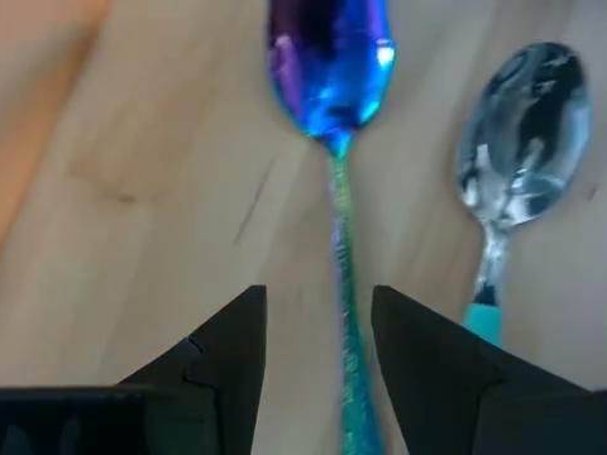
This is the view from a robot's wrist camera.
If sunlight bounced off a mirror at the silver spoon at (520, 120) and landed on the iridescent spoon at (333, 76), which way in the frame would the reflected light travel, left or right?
Left.
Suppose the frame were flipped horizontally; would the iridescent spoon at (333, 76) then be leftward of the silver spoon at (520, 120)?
No.
